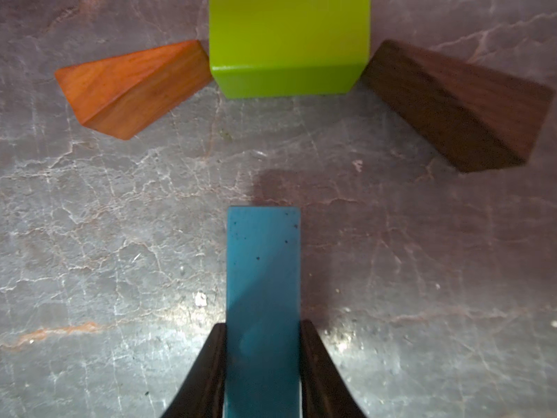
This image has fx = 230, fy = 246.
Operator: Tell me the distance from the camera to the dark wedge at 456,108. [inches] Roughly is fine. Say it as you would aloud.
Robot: Four inches
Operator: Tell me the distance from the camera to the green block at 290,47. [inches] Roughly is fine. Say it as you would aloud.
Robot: Three inches
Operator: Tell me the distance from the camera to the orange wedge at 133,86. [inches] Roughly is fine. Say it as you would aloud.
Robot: Four inches
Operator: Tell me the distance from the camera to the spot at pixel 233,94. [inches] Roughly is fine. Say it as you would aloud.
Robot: Four inches
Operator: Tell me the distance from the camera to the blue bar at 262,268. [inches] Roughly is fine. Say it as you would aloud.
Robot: Four inches
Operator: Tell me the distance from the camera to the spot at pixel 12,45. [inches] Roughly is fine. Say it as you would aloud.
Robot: Five inches
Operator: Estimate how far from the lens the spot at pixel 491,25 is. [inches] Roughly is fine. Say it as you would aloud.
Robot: Five inches
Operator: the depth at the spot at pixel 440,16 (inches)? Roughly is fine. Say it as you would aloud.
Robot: Five inches
